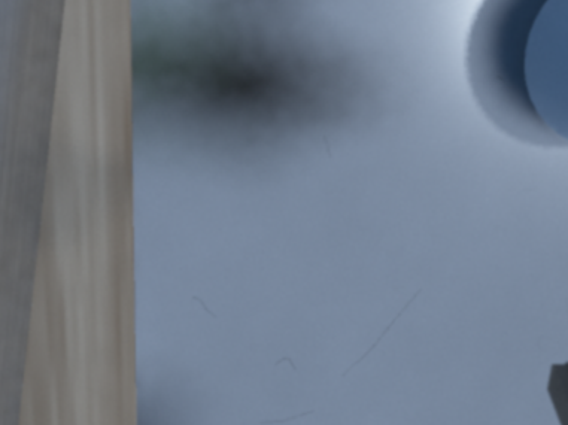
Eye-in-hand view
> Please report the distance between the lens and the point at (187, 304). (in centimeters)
24.8cm
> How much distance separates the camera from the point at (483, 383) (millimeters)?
261mm
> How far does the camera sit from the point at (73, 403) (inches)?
10.1in
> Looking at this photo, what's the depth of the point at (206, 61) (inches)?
8.7in
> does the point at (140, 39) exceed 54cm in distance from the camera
no
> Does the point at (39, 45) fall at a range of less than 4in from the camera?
no
